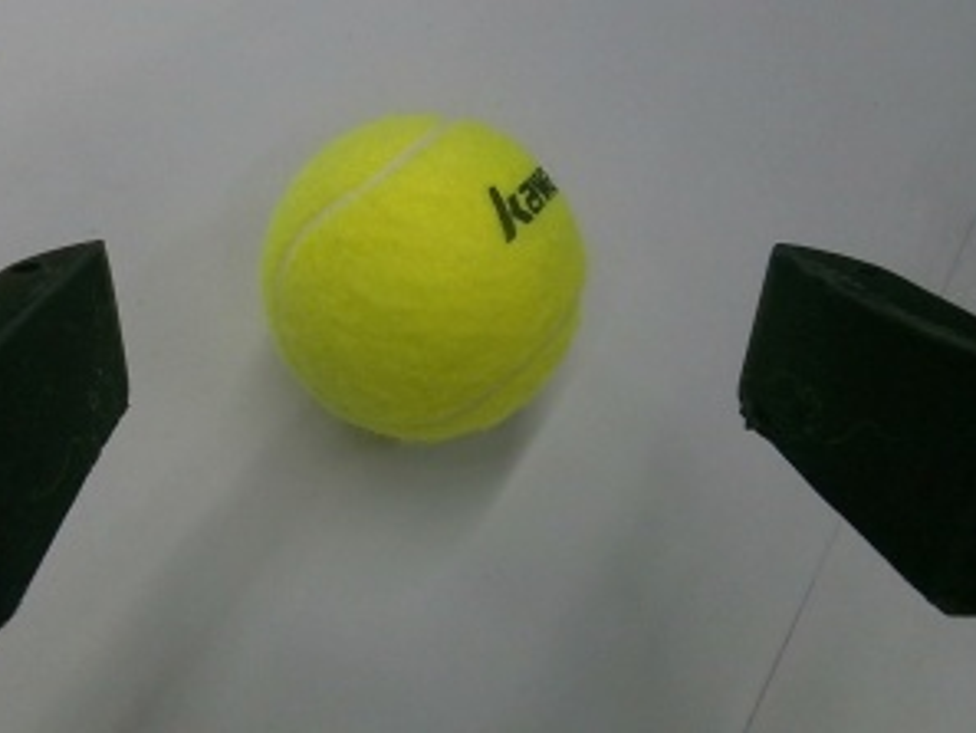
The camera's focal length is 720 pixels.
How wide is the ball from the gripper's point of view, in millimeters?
60
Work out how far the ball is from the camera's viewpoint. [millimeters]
119
